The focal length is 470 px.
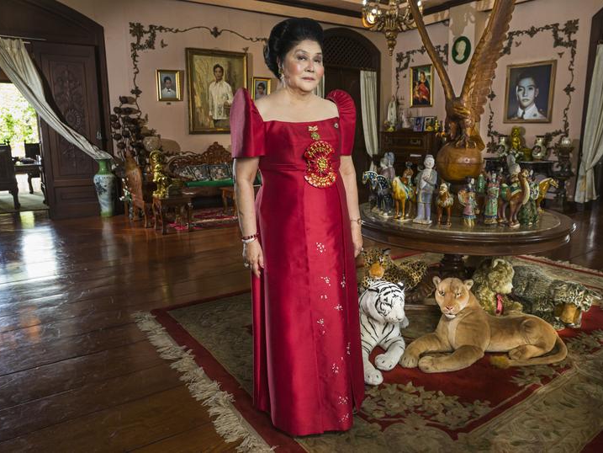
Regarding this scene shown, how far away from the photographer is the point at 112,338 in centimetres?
302

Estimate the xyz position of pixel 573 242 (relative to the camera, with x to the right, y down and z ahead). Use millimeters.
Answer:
(3017, 182, 5206)

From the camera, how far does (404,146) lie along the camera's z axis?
9.46m

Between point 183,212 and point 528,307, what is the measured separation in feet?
18.1

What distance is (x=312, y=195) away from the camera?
1887mm

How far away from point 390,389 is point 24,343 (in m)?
2.23

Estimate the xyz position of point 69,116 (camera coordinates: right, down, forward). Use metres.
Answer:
(-3.50, -1.65, 7.20)

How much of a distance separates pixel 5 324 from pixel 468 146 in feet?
11.0

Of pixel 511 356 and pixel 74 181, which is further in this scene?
pixel 74 181

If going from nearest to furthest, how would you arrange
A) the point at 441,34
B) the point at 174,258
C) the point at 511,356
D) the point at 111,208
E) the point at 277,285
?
the point at 277,285 < the point at 511,356 < the point at 174,258 < the point at 111,208 < the point at 441,34

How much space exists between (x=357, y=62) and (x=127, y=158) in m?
5.39

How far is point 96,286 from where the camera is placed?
401 cm

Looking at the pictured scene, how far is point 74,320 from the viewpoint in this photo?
3.31 m

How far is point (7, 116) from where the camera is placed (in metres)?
12.6

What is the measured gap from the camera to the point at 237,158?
186 cm

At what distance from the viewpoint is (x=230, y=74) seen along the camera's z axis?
26.9 feet

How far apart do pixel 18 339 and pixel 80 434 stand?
4.12ft

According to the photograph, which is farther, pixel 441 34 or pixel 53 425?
pixel 441 34

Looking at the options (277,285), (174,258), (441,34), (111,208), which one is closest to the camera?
(277,285)

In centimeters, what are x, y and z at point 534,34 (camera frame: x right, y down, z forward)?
(378, -312, 761)

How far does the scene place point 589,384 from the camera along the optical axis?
235 centimetres

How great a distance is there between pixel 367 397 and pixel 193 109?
6.66m

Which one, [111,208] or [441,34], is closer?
[111,208]
